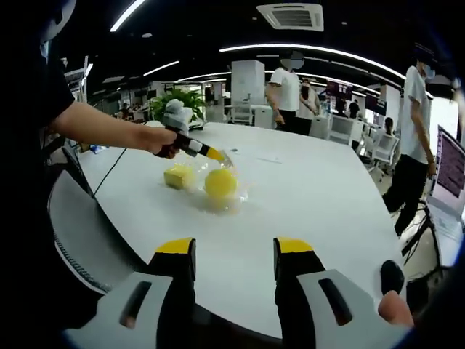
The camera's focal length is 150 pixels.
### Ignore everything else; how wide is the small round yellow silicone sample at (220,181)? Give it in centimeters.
That'd be about 8.0 centimeters.

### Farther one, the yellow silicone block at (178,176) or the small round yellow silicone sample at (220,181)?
Farther: the yellow silicone block

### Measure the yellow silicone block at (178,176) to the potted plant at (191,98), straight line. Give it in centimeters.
My estimate is 64.1 centimeters.

